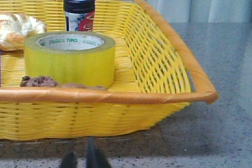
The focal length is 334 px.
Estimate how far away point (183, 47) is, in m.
0.34
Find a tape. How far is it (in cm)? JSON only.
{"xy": [70, 57], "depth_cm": 35.7}
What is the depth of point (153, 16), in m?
0.47
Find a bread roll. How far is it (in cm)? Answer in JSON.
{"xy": [14, 28], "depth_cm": 49.5}
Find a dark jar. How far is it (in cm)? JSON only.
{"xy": [80, 11], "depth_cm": 48.6}
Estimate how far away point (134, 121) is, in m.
0.28
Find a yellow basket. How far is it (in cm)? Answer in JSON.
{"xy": [66, 111], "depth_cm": 26.1}
